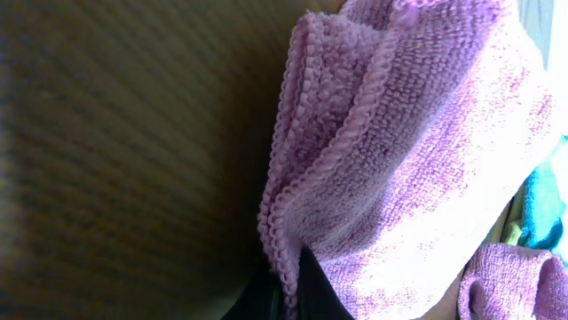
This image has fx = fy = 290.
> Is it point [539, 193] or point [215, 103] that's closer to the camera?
point [215, 103]
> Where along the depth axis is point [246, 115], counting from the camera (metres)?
0.080m
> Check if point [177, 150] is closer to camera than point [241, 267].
yep
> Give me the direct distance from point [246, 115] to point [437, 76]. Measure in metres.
0.051m
